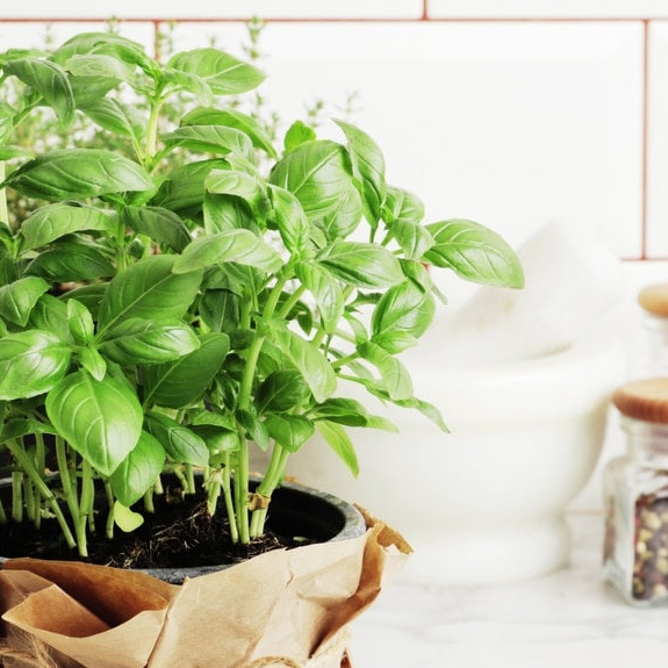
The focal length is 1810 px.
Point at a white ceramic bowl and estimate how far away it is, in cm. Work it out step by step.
Position in the image: (483, 461)
Opposite edges: (376, 515), (625, 375)
Size in pixels = sqrt((625 - 376)^2 + (515 - 375)^2) = 286 px
Real size: about 10.1 cm
Depth = focal length * real size / size in pixels = 1810 * 10.1 / 286 = 63.9 cm
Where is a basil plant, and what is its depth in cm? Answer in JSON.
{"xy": [117, 288], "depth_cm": 45.6}
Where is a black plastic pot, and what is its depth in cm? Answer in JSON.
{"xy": [284, 515], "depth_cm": 51.5}
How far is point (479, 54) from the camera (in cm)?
72.3
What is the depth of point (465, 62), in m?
0.722
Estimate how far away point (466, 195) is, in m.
0.728
